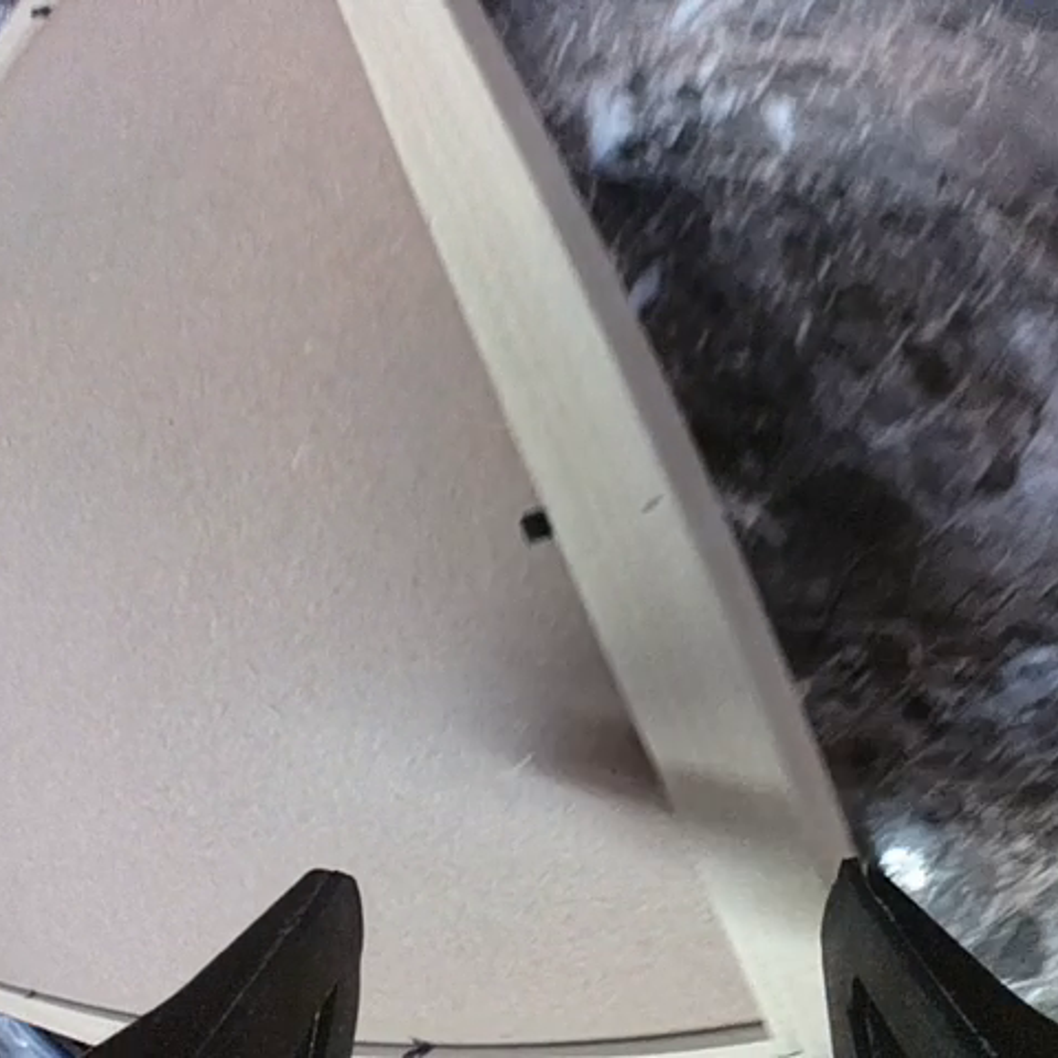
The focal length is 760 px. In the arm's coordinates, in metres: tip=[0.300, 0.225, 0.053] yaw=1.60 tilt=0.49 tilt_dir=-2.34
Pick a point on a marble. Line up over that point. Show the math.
Marble: at (1008, 439)
Spot straight below the gripper: (664, 805)
Error right in the picture ≈ 0.054 m
Error up in the picture ≈ 0.064 m
Picture right, in the arm's axes = (cos(yaw), sin(yaw)) = (cos(1.60), sin(1.60)) = (-0.029, 1.000)
Picture up, in the arm's axes = (-sin(yaw), cos(yaw)) = (-1.000, -0.029)
Move = error right × picture right + error up × picture up = 0.054 × (-0.029, 1.000) + 0.064 × (-1.000, -0.029) = (-0.066, 0.052) m
New position = tip + move = (0.300, 0.225) + (-0.066, 0.052) = (0.234, 0.277) m
Length of the move = √((-0.066)² + 0.052²) = 0.084 m
Lined up before the move (within 0.02 m)? 0.084 ≥ 0.02, so no
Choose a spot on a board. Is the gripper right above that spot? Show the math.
Board: at (190, 510)
Spot straight below the gripper: (664, 805)
Error right in the picture ≈ -0.112 m
Error up in the picture ≈ 0.050 m
Picture right, in the arm's axes = (cos(yaw), sin(yaw)) = (cos(1.60), sin(1.60)) = (-0.029, 1.000)
Picture up, in the arm's axes = (-sin(yaw), cos(yaw)) = (-1.000, -0.029)
Move = error right × picture right + error up × picture up = -0.112 × (-0.029, 1.000) + 0.050 × (-1.000, -0.029) = (-0.047, -0.113) m
New position = tip + move = (0.300, 0.225) + (-0.047, -0.113) = (0.253, 0.112) m
Length of the move = √((-0.047)² + (-0.113)²) = 0.122 m
Lined up (within 0.02 m)? 0.122 ≥ 0.02, so no
